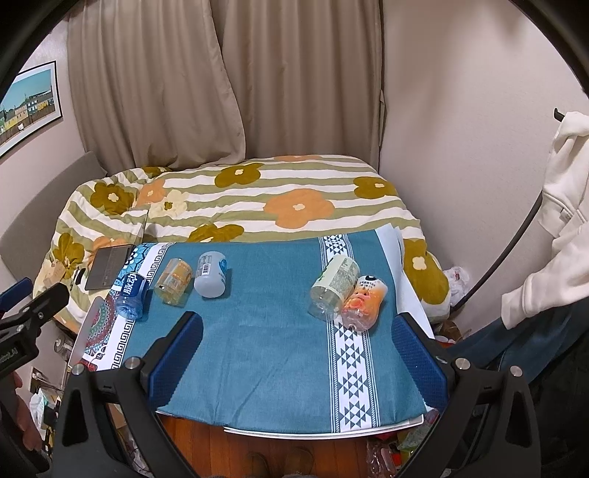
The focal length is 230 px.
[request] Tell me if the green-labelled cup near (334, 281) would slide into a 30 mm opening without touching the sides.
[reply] No.
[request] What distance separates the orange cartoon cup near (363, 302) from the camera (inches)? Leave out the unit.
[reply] 13.0
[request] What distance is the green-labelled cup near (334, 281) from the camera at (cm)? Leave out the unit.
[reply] 35.9
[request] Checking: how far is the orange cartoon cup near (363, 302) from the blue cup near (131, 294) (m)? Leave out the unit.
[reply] 0.428
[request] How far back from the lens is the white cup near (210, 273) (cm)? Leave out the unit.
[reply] 38.6
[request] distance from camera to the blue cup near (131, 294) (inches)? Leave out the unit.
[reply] 13.9
